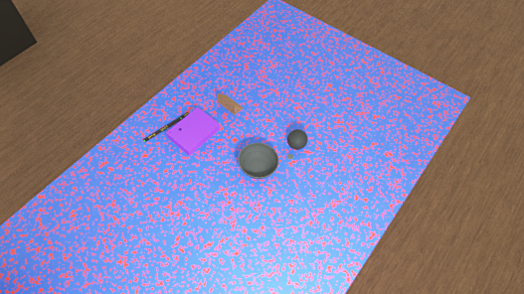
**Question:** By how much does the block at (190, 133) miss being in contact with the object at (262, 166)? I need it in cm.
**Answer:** 13

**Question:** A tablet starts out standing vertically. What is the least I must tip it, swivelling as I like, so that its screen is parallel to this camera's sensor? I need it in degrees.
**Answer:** 57

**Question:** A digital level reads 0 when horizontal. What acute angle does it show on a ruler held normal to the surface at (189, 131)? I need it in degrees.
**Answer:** 90

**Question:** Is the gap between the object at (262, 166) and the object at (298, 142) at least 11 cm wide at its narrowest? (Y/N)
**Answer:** N

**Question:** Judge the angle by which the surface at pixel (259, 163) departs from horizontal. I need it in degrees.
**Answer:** 1

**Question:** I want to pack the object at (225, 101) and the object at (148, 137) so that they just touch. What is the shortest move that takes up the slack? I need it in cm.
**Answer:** 11

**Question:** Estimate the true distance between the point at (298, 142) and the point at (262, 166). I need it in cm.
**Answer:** 14

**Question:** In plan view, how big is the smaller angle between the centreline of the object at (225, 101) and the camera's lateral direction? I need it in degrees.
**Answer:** 41

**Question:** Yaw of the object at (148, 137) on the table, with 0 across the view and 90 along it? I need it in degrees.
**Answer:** 42

